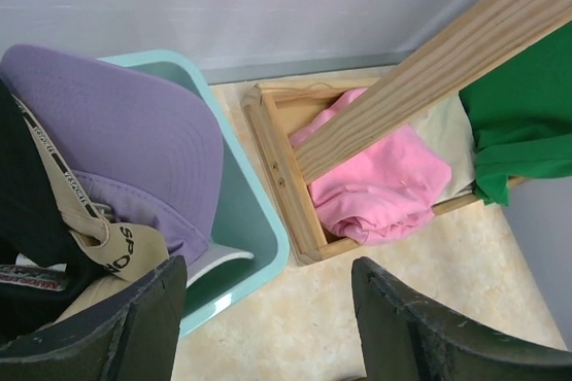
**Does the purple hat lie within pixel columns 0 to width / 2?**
Yes

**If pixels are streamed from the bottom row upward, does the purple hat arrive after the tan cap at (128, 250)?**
Yes

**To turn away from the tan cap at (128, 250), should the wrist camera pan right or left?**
Right

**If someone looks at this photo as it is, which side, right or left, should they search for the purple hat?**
Left

